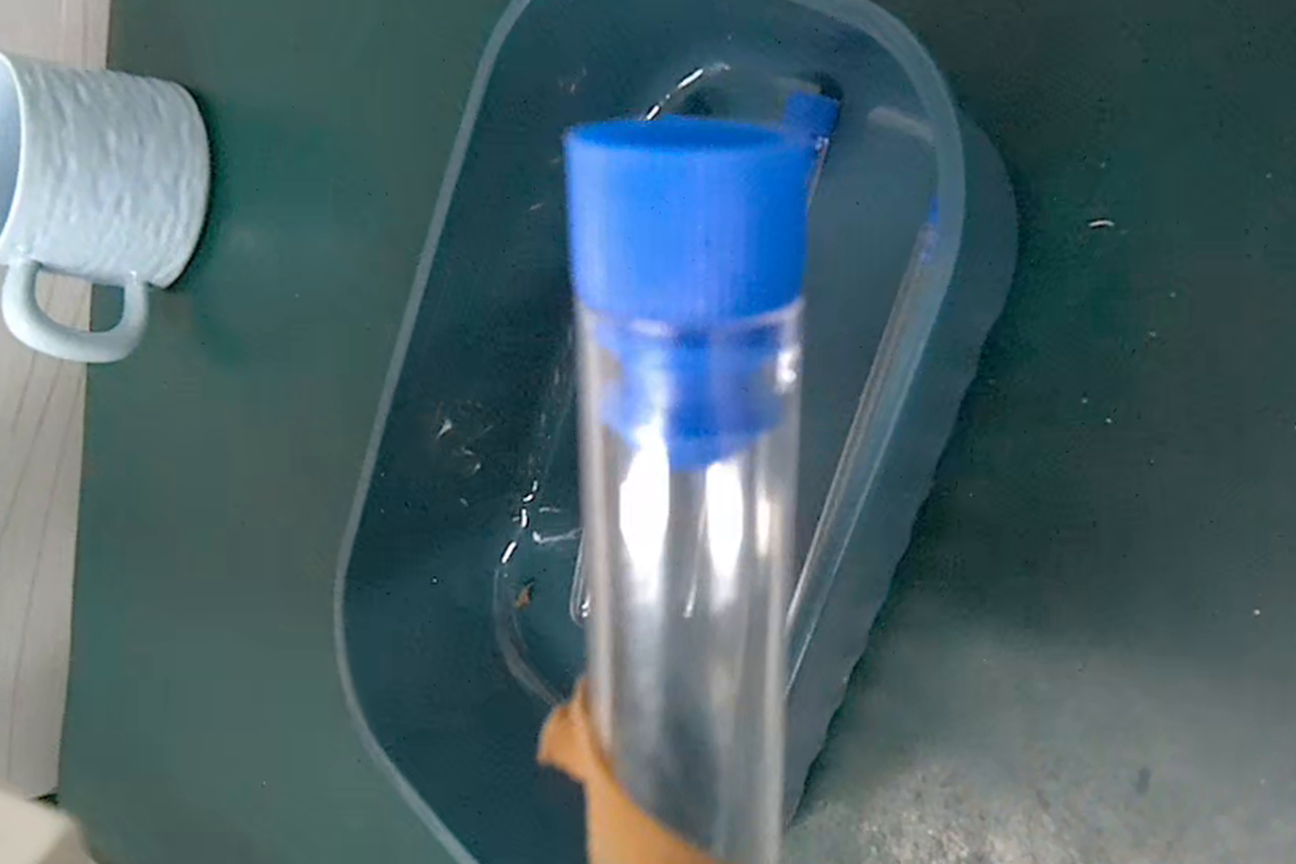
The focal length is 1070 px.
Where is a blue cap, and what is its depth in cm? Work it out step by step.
Position in the image: (712, 170)
Edge pixels: (569, 222), (806, 222)
Span in pixels = 806 - 569 = 237 px
Actual span ≈ 1.7 cm
Depth = focal length · actual span / span in pixels = 1070 · 1.7 / 237 = 7.7 cm
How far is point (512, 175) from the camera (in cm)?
33.6
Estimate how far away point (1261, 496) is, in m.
0.246
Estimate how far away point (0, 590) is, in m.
0.616
